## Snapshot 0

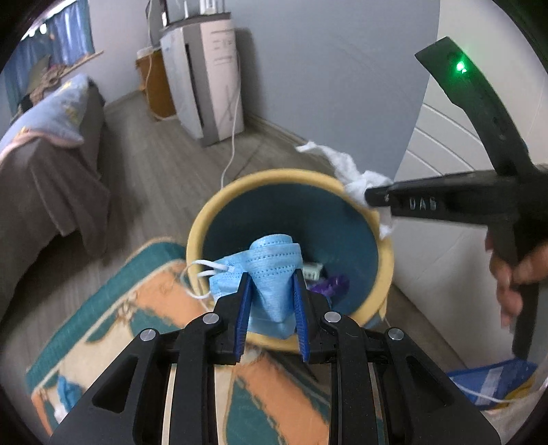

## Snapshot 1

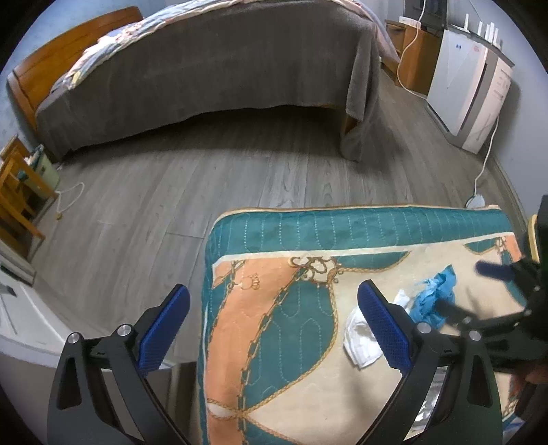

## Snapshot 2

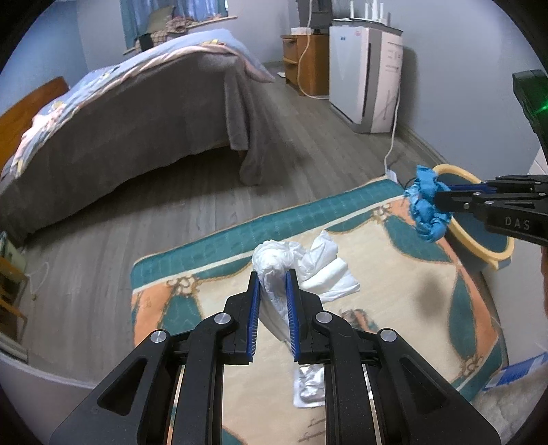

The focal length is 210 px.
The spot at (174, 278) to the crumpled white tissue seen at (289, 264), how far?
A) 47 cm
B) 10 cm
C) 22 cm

C

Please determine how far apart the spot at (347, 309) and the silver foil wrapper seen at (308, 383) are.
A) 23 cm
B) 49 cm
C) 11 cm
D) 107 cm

C

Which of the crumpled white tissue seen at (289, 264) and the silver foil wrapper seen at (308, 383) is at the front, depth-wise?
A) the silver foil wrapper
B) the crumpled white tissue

B

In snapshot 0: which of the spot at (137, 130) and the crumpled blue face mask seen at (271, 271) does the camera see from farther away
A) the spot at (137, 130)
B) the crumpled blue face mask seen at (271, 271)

A

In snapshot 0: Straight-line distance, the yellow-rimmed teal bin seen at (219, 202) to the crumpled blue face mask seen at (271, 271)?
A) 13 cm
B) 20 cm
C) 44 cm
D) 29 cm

B

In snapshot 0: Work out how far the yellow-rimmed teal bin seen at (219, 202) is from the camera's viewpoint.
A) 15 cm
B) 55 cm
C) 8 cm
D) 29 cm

D

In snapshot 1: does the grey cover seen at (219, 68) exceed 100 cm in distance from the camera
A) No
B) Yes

A

